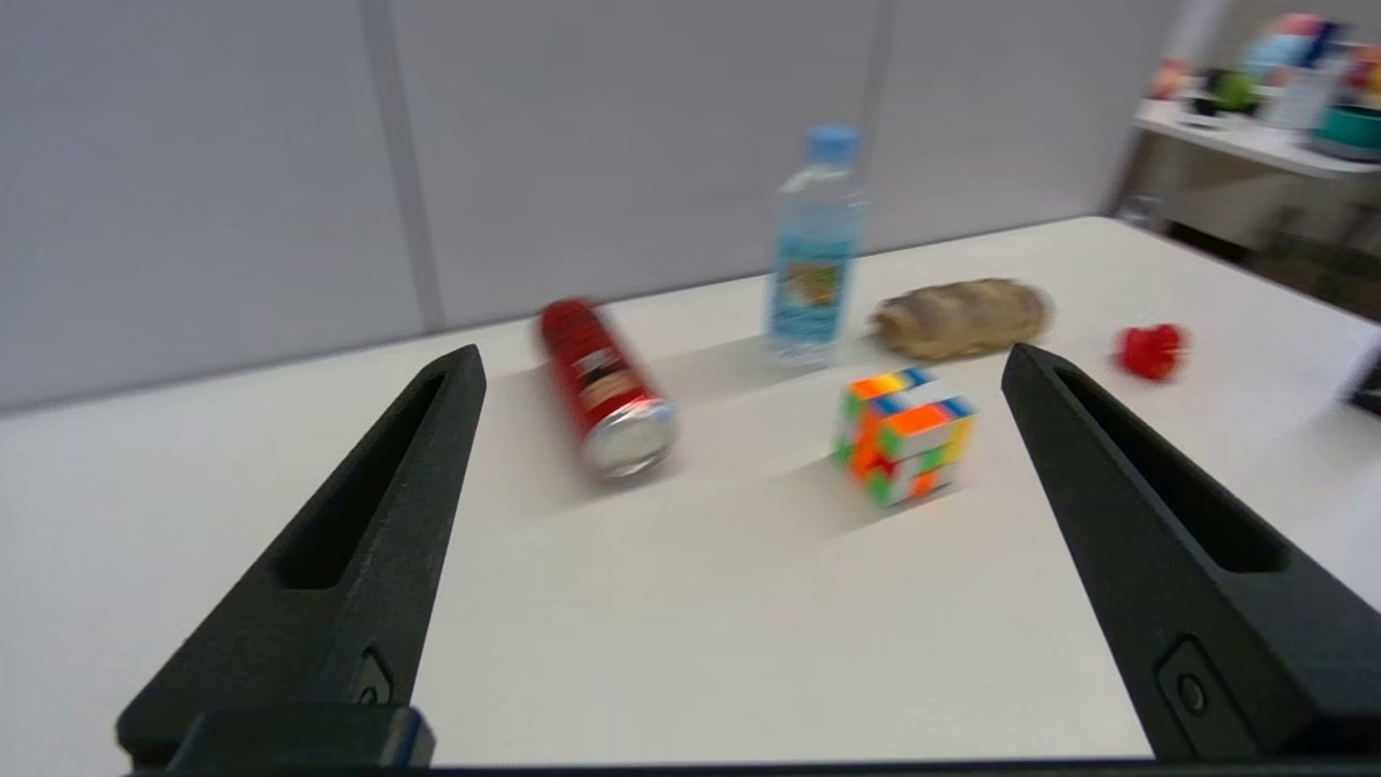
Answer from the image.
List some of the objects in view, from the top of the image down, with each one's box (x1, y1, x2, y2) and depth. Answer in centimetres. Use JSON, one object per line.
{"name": "clear plastic water bottle", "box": [767, 125, 862, 366], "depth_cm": 48.2}
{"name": "brown bread loaf", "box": [873, 278, 1049, 360], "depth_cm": 54.7}
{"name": "red can", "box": [539, 298, 675, 478], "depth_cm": 40.3}
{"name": "small red object", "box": [1119, 324, 1186, 381], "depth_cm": 53.8}
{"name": "colorful puzzle cube", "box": [833, 368, 975, 506], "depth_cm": 39.5}

